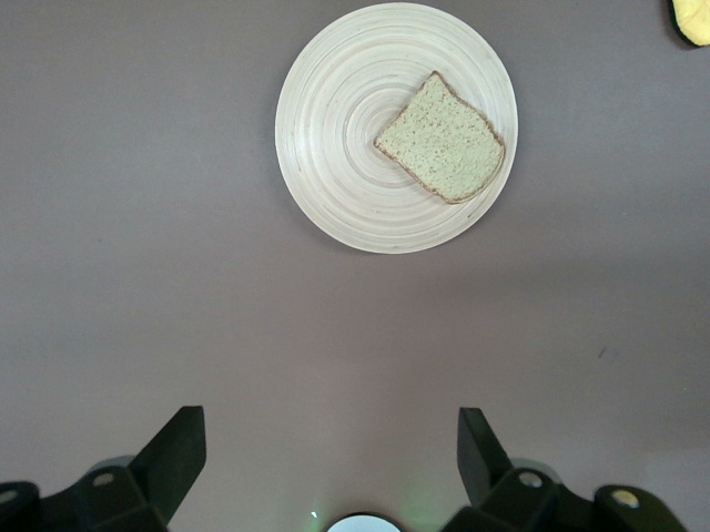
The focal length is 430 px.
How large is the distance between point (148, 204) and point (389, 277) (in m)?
0.354

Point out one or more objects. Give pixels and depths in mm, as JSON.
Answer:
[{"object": "plate", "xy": [332, 144], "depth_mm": 566}, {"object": "bread", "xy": [442, 140], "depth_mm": 535}]

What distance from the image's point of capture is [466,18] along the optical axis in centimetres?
54.3

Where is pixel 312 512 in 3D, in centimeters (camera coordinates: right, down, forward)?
(-7.5, 39.1, 69.0)

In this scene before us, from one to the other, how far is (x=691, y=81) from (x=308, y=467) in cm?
75.5

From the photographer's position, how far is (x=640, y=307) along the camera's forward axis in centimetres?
60.3

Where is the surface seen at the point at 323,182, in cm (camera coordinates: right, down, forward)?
(-4.7, -11.8, 57.4)

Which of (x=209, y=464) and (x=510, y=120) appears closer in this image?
(x=510, y=120)

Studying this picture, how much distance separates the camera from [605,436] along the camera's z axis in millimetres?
643

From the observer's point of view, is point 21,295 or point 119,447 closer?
point 21,295

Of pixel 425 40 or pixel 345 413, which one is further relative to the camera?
pixel 345 413

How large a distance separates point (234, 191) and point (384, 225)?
0.212m

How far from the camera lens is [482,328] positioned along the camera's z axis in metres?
0.617

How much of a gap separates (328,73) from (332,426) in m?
0.500

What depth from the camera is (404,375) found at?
0.635m

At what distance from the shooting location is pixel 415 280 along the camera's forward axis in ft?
1.997

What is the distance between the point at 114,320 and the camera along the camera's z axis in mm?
636

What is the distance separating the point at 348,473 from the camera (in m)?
0.672
